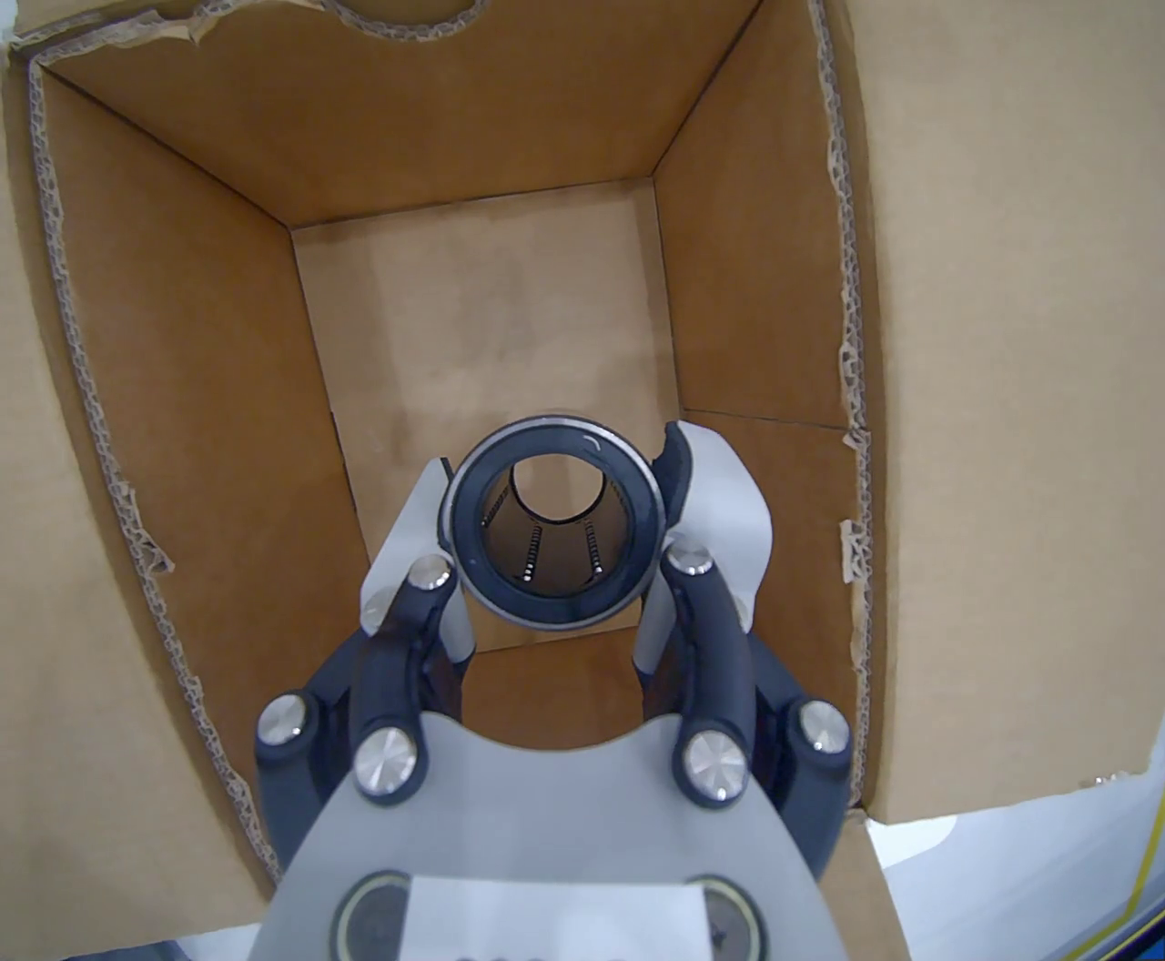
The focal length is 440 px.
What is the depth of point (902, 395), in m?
0.123
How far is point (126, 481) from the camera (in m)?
0.124
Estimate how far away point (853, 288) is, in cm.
12.5
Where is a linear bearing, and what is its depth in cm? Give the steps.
Location: (464, 526)
Opposite edges: (477, 445), (633, 600)
Size in pixels = sqrt((633 - 477)^2 + (600 - 445)^2) = 220 px
Real size ≈ 4.9 cm
Distance = focal length * real size / size in pixels = 440 * 4.9 / 220 = 9.8 cm
